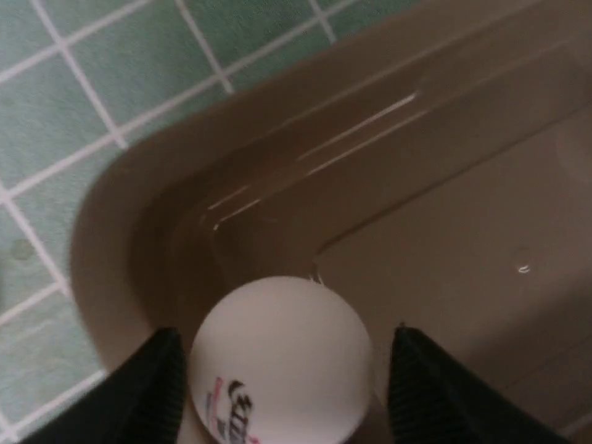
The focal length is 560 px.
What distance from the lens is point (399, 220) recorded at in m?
0.248

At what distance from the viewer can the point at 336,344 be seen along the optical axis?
0.381 feet

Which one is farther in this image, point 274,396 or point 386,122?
point 386,122

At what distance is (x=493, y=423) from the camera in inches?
3.15

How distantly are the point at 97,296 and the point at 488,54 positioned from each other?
0.655ft

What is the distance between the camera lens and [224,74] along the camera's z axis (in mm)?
231

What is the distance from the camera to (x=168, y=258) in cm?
22.3

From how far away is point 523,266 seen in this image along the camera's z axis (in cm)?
26.3

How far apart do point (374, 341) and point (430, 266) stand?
0.042 metres

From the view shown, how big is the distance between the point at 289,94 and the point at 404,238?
11.6 cm

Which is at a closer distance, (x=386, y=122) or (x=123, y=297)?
(x=123, y=297)

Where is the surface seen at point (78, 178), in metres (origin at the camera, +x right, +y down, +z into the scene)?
(-0.086, -0.017, 0.219)

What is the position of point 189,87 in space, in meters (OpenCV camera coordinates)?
(-0.044, -0.055, 0.228)

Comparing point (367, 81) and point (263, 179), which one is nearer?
point (367, 81)

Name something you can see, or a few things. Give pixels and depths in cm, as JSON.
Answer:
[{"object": "logo-marked ball", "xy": [279, 360], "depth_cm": 11.2}]

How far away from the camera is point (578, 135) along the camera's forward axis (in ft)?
0.885

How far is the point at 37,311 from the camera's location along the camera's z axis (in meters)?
0.216
